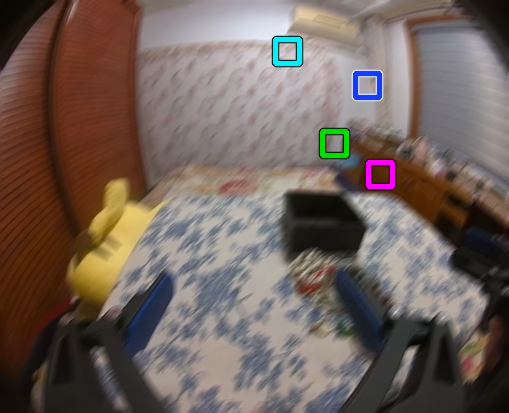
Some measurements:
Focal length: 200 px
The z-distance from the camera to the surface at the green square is 2.19 m.
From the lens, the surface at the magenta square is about 1.55 m away.
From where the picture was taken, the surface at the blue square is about 1.75 m away.
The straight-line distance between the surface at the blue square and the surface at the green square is 0.96 m.
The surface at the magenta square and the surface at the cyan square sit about 1.66 m from each other.
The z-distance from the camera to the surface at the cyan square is 1.57 m.
